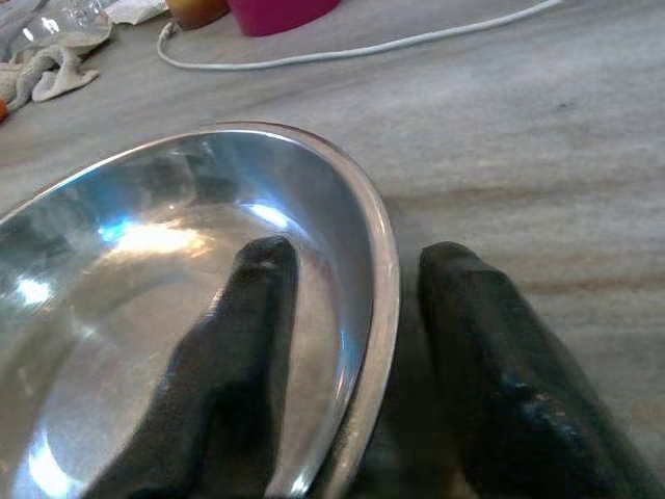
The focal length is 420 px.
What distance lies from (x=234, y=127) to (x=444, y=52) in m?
0.094

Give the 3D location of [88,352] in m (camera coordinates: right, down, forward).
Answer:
(-0.090, 0.039, 0.152)

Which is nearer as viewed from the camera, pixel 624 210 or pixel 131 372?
pixel 624 210

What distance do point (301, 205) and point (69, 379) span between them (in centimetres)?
10.1

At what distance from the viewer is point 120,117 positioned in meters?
0.291

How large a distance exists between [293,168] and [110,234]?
9.0cm

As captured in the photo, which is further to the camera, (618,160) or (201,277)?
(201,277)

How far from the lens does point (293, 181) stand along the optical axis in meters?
0.147

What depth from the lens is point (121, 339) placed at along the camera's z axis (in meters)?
0.152

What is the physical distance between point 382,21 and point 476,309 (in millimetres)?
198

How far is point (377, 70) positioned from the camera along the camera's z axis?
0.623 feet

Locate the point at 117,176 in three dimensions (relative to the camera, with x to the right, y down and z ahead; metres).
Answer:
(-0.088, -0.028, 0.170)

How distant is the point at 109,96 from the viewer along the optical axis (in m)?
0.331

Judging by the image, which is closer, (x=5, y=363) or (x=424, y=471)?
(x=424, y=471)

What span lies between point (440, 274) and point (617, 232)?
45 millimetres

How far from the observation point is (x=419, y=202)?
0.124 metres

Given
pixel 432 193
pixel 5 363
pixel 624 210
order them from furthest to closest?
pixel 5 363
pixel 432 193
pixel 624 210

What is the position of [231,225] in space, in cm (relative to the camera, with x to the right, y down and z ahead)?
(-4.2, -0.8, 16.8)

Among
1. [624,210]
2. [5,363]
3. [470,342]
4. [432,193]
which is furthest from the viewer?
[5,363]

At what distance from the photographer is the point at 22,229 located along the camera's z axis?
0.166 m

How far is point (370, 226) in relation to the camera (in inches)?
4.18

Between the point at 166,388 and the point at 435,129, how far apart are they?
121 mm

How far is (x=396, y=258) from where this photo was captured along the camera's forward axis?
0.314 ft
